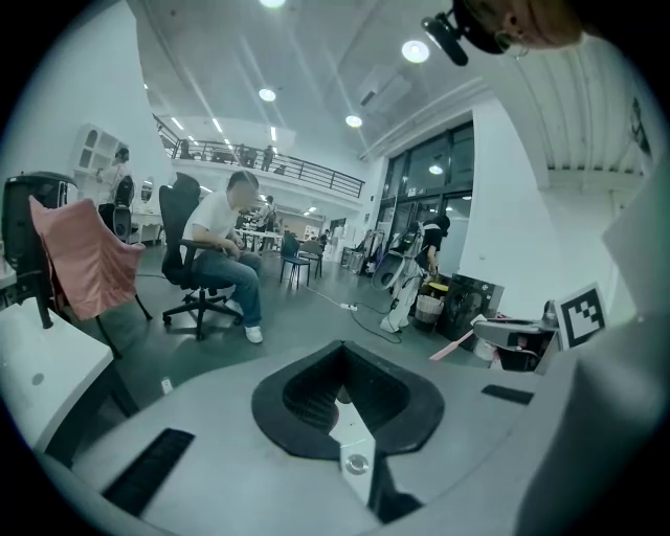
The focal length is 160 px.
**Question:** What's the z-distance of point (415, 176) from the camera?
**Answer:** 4.05 meters.

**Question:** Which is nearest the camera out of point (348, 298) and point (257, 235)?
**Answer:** That would be point (257, 235).

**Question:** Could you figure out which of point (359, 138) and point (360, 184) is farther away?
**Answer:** Point (360, 184) lies farther out.

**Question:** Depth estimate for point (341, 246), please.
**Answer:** It's 6.06 meters away.

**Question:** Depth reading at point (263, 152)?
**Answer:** About 4.58 meters from the camera.

